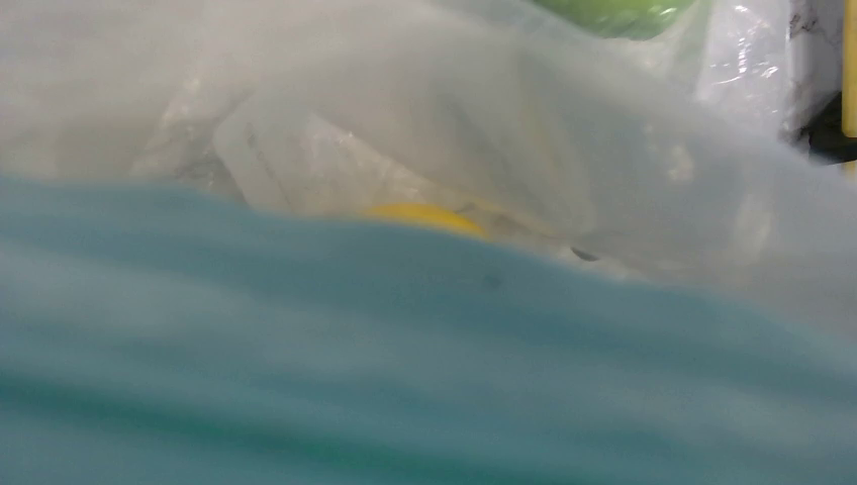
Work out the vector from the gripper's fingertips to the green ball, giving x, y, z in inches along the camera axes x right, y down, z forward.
(3.5, -4.6, 1.7)
